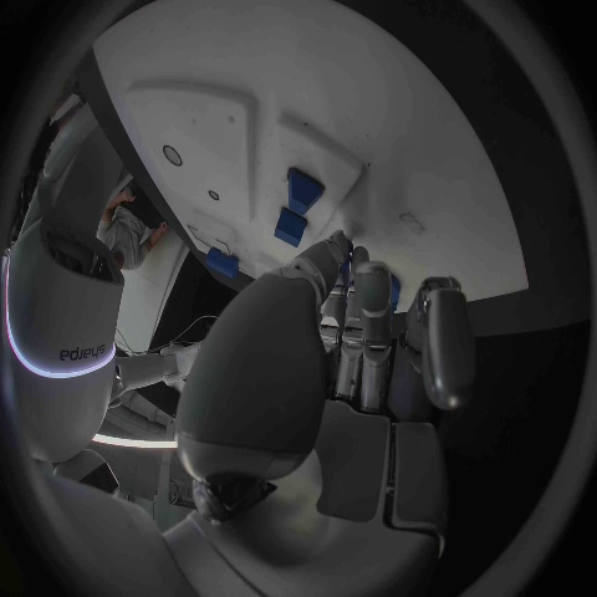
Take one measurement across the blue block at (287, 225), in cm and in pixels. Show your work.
Actual size ≈ 2.0 cm
Edge pixels: (278, 221), (302, 233)
Size in the image = √((302 − 278)² + (233 − 221)²) = 27 px
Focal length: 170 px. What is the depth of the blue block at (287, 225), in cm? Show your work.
Distance = focal length × actual size ÷ size in the image = 170 × 2.0 ÷ 27 = 12.6 cm
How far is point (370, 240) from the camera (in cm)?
13.4
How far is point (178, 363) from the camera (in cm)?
50.1
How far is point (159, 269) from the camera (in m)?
1.283
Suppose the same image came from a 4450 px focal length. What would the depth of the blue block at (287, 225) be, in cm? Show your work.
Distance = focal length × actual size ÷ size in the image = 4450 × 2.0 ÷ 27 = 329.6 cm
